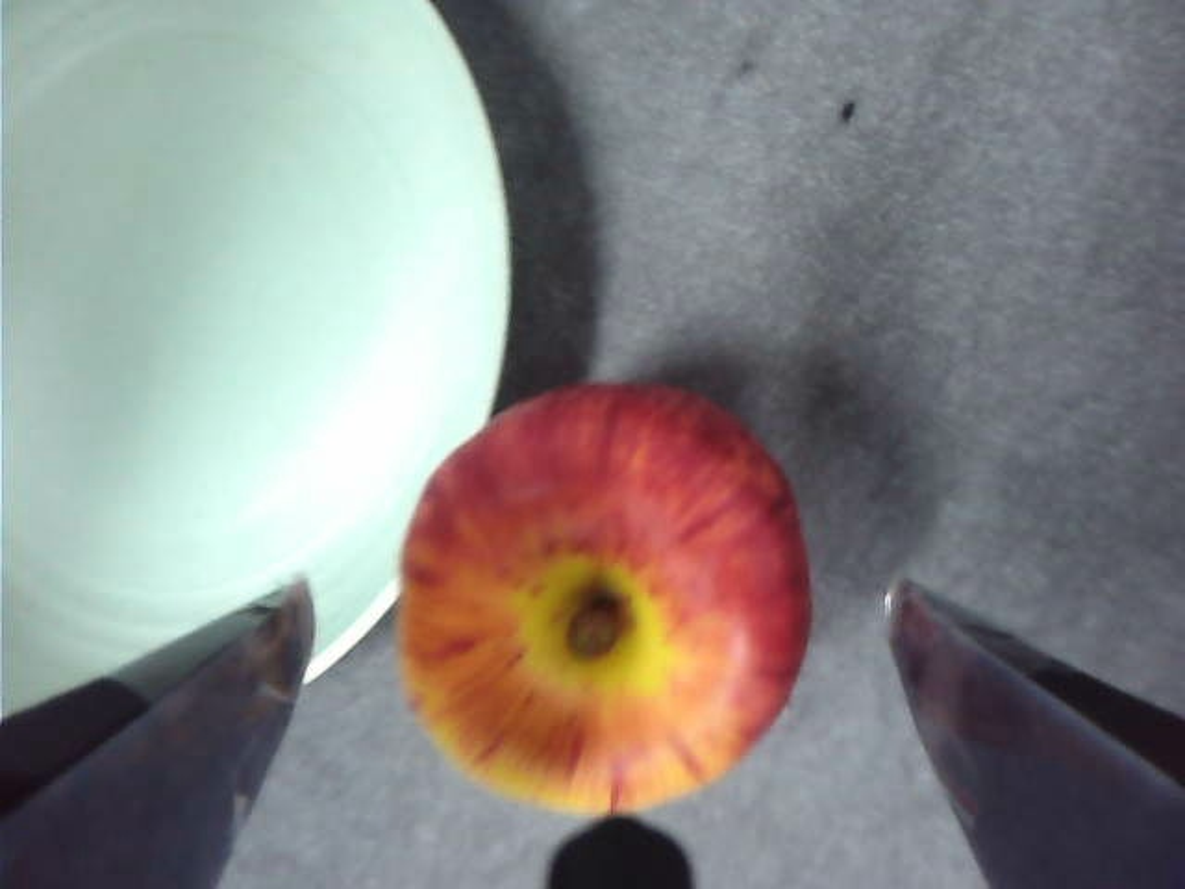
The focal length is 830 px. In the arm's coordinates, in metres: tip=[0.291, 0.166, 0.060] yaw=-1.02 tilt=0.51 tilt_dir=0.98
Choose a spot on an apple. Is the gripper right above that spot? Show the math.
Apple: at (606, 597)
Going straight down, the gripper lands at: (606, 602)
Error right in the picture ≈ 0.002 m
Error up in the picture ≈ 0.002 m
Picture right, in the arm's axes = (cos(yaw), sin(yaw)) = (cos(-1.02), sin(-1.02)) = (0.523, -0.852)
Picture up, in the arm's axes = (-sin(yaw), cos(yaw)) = (0.852, 0.523)
Move = error right * picture right + error up * picture up = 0.002 * (0.523, -0.852) + 0.002 * (0.852, 0.523) = (0.003, -0.001) m
Goal = tip + move = (0.291, 0.166) + (0.003, -0.001) = (0.294, 0.165) m
Length of the move = sqrt(0.003^2 + (-0.001)^2) = 0.003 m
Lined up (within 0.02 m)? 0.003 < 0.02, so yes
